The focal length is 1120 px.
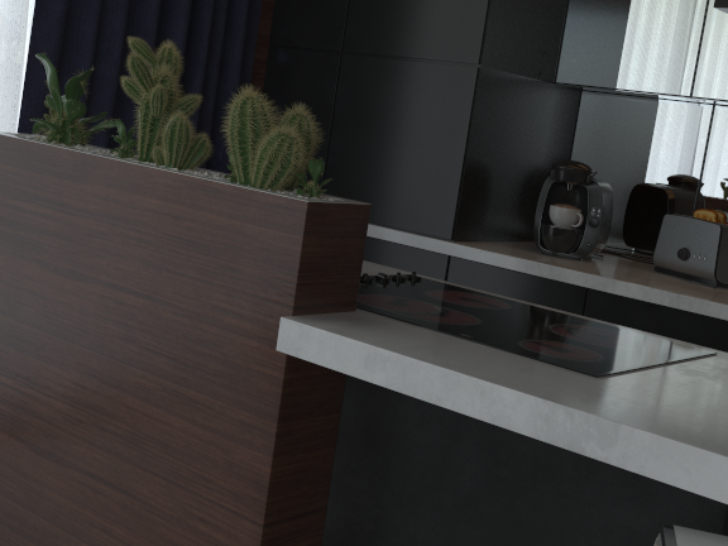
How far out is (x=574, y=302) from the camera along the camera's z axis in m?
3.31

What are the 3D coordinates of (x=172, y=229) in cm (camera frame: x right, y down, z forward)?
(-37, -8, 215)

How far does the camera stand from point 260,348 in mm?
2010

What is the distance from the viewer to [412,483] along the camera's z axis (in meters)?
2.02

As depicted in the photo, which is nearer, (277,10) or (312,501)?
(312,501)

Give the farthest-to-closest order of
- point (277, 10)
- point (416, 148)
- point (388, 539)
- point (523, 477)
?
point (277, 10), point (416, 148), point (388, 539), point (523, 477)

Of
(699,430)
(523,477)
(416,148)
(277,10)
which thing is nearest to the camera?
(699,430)

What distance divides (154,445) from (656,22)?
229cm

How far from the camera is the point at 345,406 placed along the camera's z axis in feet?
6.95

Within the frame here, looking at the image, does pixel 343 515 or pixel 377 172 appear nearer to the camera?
pixel 343 515

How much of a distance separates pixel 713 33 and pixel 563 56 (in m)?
0.53

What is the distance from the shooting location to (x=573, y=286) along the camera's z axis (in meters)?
3.31

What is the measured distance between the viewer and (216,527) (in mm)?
2091

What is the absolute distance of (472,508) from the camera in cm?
194

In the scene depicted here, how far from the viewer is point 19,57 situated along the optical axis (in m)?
3.37

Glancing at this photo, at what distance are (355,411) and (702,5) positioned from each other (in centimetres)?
211

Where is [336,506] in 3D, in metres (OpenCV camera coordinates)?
(-0.05, 0.44, 2.14)

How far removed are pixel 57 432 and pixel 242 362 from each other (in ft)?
1.94

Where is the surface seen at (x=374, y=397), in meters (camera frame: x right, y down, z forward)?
(0.02, 0.23, 2.07)

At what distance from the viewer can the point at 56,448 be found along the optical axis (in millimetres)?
2402

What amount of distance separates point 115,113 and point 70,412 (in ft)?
5.28

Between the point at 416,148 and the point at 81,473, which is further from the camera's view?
the point at 416,148

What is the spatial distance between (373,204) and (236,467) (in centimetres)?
184
